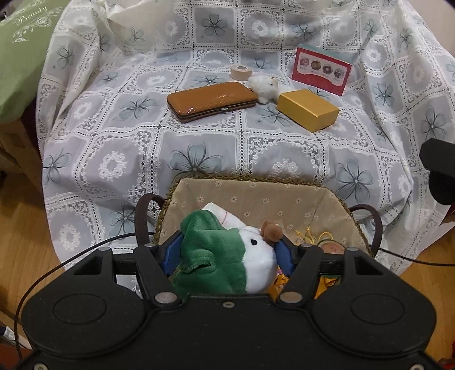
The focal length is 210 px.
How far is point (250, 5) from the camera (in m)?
0.402
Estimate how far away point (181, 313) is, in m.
0.053
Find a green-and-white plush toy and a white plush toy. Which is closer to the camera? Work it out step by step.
Green-and-white plush toy: pixel (226, 256), depth: about 11.7 cm
White plush toy: pixel (267, 88), depth: about 35.2 cm
Depths: 11.7 < 35.2
Closer: green-and-white plush toy
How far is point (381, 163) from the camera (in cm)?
29.9
